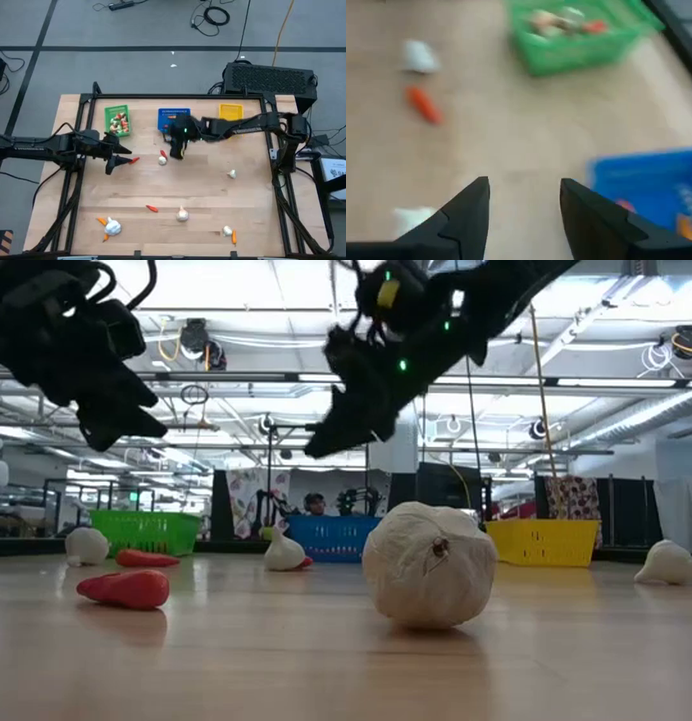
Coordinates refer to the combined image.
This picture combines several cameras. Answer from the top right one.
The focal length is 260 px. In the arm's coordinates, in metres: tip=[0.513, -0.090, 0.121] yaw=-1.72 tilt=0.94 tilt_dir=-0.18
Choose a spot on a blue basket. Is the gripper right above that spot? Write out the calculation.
Blue basket: pixel (668, 191)
Going straight down, the gripper lands at: (508, 250)
Gap right in the image ≈ 0.149 m
Gap up in the image ≈ 0.052 m
Image right, in the arm's axes = (cos(yaw), sin(yaw)) = (cos(-1.72), sin(-1.72)) = (-0.149, -0.989)
Image up, in the arm's axes = (-sin(yaw), cos(yaw)) = (0.989, -0.149)
Move = gap right · image right + gap up · image up = 0.149 · (-0.149, -0.989) + 0.052 · (0.989, -0.149) = (0.029, -0.155) m
Target = tip + move = (0.513, -0.090) + (0.029, -0.155) = (0.542, -0.245) m
Length of the move = √(0.029² + (-0.155)²) = 0.158 m
Lined up (within 0.02 m)? 0.158 ≥ 0.02, so no
